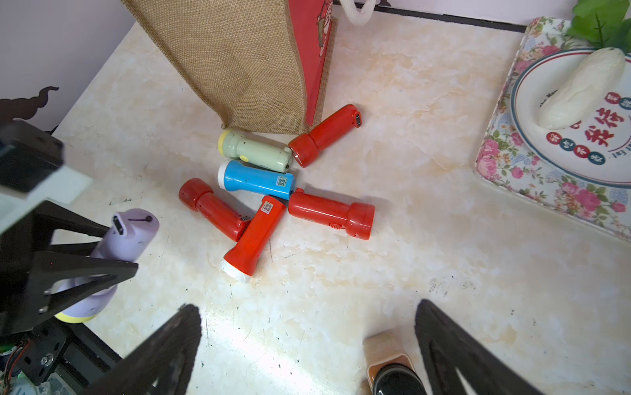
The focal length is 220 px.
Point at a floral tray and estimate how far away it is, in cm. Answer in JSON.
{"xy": [509, 166], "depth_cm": 31.4}
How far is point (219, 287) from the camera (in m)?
0.337
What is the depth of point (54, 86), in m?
0.526
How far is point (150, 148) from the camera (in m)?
0.440
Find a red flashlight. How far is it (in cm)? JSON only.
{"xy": [353, 217], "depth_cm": 29.3}
